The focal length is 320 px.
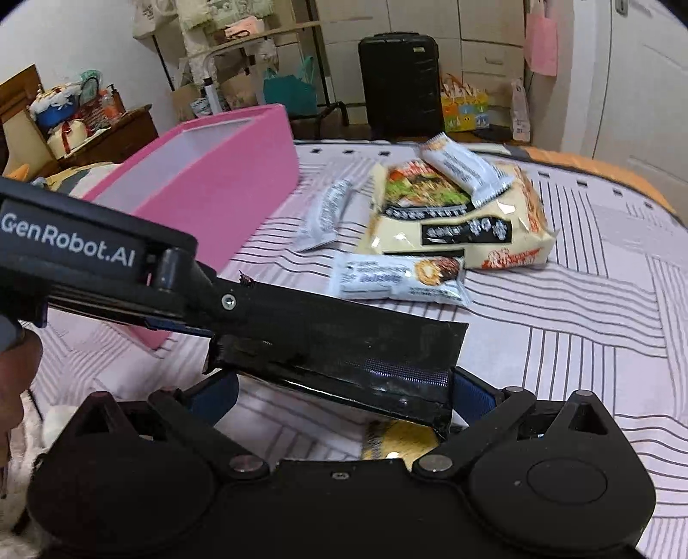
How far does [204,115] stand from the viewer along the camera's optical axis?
1460 millimetres

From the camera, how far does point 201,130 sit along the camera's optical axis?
15.83 inches

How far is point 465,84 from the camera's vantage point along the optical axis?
131.5 cm

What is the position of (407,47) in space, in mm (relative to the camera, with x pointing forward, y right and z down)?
(1076, 299, -1111)

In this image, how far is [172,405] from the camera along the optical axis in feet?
0.255

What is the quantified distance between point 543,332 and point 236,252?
292mm

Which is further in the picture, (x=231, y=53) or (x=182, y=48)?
(x=182, y=48)

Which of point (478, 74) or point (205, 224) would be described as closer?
point (205, 224)

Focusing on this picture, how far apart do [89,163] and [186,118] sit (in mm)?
827

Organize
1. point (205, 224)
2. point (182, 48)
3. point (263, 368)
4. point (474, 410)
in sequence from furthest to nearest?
1. point (182, 48)
2. point (205, 224)
3. point (263, 368)
4. point (474, 410)

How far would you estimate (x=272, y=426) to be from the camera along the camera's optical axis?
19.2cm

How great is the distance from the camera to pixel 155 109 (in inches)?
57.11

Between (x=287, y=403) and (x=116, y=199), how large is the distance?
1.202ft

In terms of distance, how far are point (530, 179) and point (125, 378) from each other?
49.1cm

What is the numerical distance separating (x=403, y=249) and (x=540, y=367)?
5.39 inches

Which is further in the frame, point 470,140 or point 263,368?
point 470,140

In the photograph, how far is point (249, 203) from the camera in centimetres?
32.0

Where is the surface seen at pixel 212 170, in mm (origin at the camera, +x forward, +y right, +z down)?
(260, -115, -117)

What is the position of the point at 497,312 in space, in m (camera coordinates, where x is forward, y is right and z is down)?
(0.219, 0.117, 0.010)

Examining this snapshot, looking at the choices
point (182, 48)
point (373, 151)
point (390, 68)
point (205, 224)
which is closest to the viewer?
point (205, 224)

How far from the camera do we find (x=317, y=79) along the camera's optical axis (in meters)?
1.379

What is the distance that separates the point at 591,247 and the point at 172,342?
1.330ft

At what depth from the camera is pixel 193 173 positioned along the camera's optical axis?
0.241 metres
